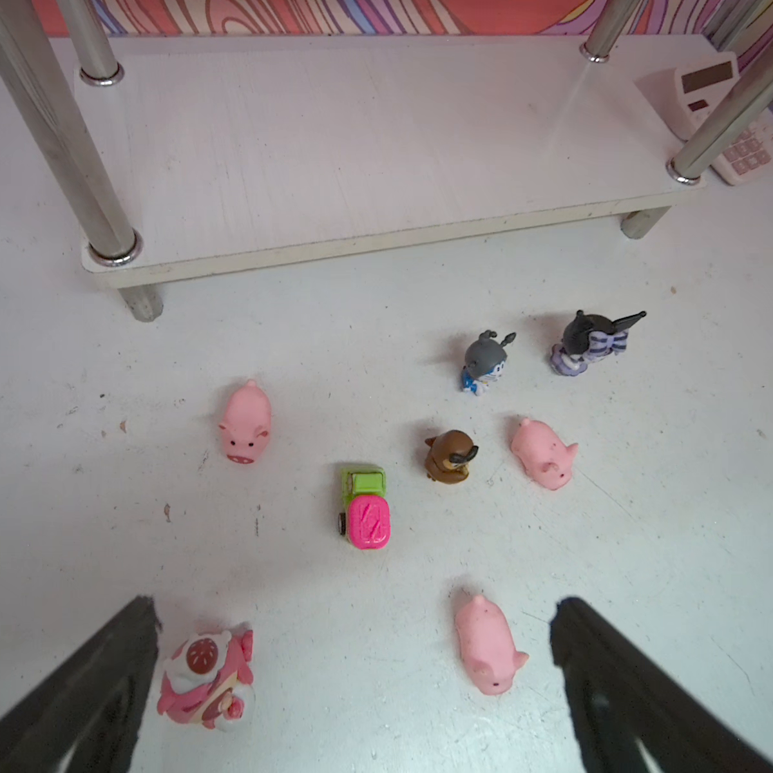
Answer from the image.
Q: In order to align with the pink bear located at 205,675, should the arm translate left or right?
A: That's left.
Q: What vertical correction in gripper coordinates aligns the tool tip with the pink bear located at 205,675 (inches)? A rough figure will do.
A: Move the gripper 4in down.
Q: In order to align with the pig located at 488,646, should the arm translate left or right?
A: That's right.
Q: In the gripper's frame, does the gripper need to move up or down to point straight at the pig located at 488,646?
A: Move the gripper down.
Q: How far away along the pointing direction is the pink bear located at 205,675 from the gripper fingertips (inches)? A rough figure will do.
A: Looks like 2in.
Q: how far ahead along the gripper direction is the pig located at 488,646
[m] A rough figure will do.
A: Around 0.09m to go.
